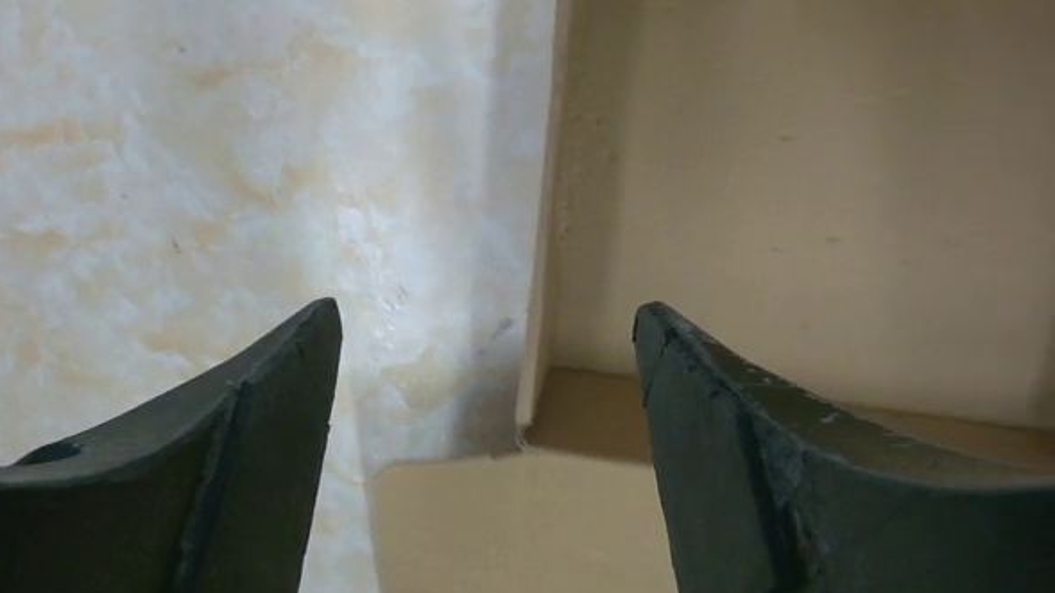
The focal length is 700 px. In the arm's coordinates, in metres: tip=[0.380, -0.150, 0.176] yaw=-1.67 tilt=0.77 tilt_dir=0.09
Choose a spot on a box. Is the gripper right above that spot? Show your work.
Box: pixel (801, 147)
Where the gripper would land: (559, 239)
Offset right in the picture ≈ 0.095 m
Offset up in the picture ≈ 0.036 m
Picture right, in the arm's axes = (cos(yaw), sin(yaw)) = (cos(-1.67), sin(-1.67)) = (-0.099, -0.995)
Picture up, in the arm's axes = (-sin(yaw), cos(yaw)) = (0.995, -0.099)
Move = offset right × picture right + offset up × picture up = 0.095 × (-0.099, -0.995) + 0.036 × (0.995, -0.099) = (0.026, -0.098) m
Goal = tip + move = (0.380, -0.150) + (0.026, -0.098) = (0.406, -0.248) m
Distance to move = √(0.026² + (-0.098)²) = 0.101 m
Lined up (within 0.02 m)? 0.101 ≥ 0.02, so no
